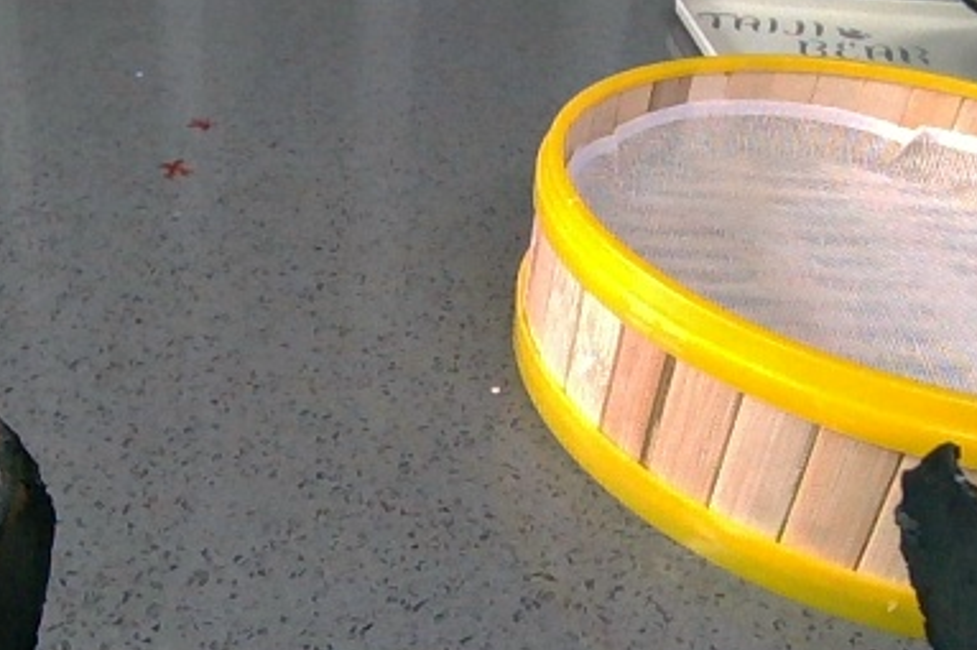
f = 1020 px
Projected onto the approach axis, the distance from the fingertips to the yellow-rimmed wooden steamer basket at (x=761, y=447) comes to 4.2 inches.
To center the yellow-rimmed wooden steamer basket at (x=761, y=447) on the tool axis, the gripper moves 3.1 inches right and 3.1 inches down.
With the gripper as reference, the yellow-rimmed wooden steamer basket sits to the right.
